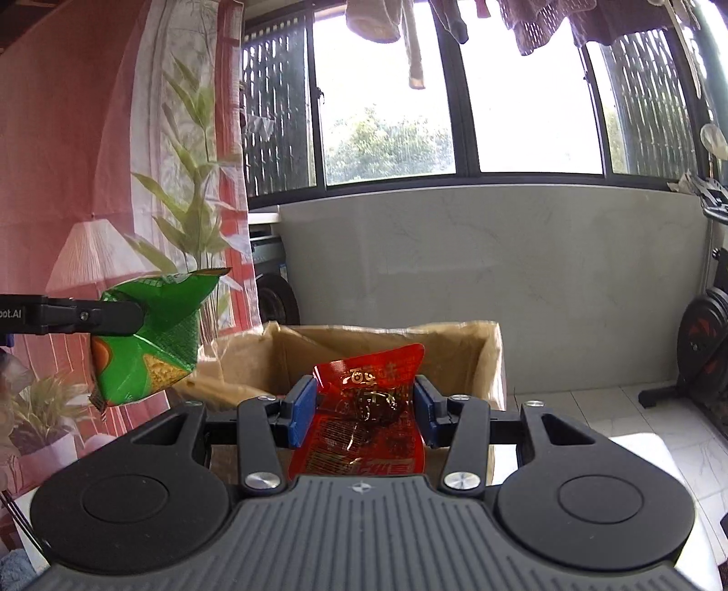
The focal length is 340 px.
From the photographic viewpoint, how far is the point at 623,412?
1.137 metres

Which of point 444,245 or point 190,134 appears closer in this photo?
point 190,134

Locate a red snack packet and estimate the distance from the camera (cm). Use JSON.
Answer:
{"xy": [369, 405], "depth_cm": 12.9}

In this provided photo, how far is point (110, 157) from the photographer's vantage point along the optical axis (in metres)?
0.508

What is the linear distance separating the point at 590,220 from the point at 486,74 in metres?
0.878

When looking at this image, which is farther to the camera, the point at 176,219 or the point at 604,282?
the point at 604,282

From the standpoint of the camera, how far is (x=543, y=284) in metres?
1.379

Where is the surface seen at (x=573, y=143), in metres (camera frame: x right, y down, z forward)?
(1.036, -0.780, 1.308)

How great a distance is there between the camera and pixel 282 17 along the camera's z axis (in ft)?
4.997

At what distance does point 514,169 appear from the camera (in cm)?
143.4

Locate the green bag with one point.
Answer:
[146, 350]

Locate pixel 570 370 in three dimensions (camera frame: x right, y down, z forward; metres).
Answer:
(1.025, 0.339, 1.428)

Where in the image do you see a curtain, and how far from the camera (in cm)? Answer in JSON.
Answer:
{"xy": [114, 182], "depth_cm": 52.6}

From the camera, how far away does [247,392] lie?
0.808 feet

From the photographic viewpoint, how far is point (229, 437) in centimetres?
8.5

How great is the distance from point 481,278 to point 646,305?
90.1 centimetres

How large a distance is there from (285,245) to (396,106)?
0.907m

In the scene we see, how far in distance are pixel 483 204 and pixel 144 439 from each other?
1.500 metres

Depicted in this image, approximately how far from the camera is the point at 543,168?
54.66 inches
